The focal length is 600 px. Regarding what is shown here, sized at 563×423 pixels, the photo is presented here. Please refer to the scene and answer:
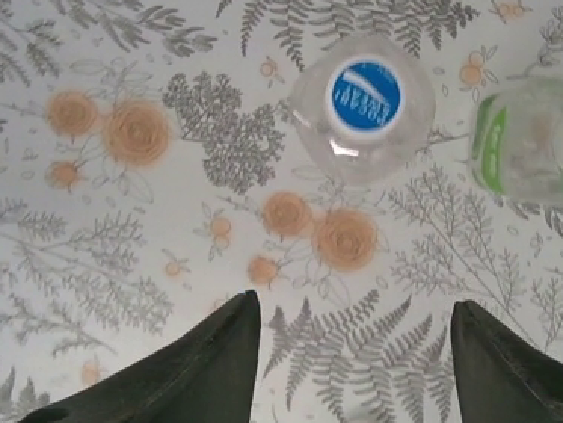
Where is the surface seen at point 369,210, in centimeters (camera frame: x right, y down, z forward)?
(5.6, 0.0, 37.4)

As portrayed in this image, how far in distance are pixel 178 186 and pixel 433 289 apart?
17.6 centimetres

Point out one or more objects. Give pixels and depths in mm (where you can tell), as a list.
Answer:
- clear bottle (364, 106)
- table (27, 53): 392 mm

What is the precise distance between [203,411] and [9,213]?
0.349m

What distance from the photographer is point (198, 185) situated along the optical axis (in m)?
0.387

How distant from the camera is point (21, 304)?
411 millimetres

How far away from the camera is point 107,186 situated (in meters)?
0.395

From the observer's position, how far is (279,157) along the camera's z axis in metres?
0.378

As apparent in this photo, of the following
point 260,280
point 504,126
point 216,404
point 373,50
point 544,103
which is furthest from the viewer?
point 260,280

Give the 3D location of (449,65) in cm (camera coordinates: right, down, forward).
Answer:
(10.3, -9.0, 35.8)

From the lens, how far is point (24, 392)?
418 mm

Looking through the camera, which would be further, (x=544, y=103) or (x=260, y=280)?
(x=260, y=280)

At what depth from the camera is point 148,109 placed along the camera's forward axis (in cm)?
38.6

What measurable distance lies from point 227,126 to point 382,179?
103 millimetres

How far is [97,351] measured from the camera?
1.338ft

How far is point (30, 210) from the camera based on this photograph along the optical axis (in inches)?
15.87

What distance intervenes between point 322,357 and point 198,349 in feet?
0.966

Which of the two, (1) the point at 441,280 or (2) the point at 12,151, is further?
(2) the point at 12,151
